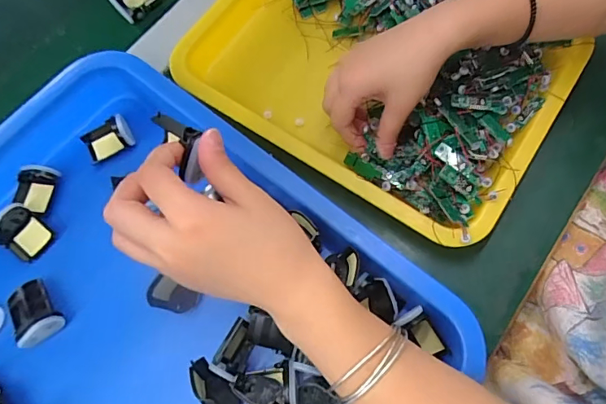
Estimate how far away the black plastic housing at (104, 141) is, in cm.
41.1
